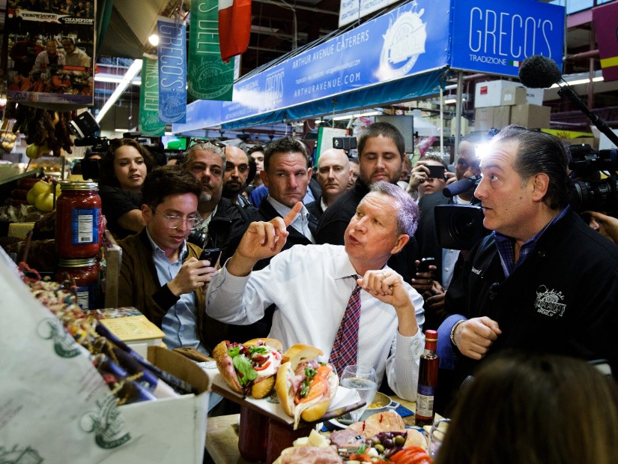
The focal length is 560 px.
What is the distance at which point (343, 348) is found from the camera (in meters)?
2.34

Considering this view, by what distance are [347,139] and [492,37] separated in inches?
59.9

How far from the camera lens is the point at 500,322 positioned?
6.75ft

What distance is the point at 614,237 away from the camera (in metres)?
2.34

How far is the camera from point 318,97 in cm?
767

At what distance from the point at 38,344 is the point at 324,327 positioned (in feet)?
5.54

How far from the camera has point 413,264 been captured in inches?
127

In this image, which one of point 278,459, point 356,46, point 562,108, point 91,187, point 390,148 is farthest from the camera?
point 562,108

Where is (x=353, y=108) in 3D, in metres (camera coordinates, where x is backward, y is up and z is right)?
(-6.99, 1.55, 0.56)

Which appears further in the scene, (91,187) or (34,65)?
(34,65)

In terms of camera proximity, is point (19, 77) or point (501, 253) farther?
point (19, 77)

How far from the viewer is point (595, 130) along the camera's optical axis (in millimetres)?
9744

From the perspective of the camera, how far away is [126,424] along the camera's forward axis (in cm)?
87

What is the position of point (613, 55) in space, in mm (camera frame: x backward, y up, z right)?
(-5188, 1682, 2892)

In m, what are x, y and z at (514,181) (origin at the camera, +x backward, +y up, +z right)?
(-2.02, 0.19, 0.76)

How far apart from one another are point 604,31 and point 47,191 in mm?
5170

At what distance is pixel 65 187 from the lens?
5.95 ft

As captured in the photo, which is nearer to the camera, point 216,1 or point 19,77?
point 19,77

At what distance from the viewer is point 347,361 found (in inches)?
90.9

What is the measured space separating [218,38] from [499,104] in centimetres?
268

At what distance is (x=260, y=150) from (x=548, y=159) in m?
5.88

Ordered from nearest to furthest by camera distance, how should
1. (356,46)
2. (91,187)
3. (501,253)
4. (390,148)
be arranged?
(91,187) < (501,253) < (390,148) < (356,46)

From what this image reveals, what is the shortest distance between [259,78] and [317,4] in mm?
3181
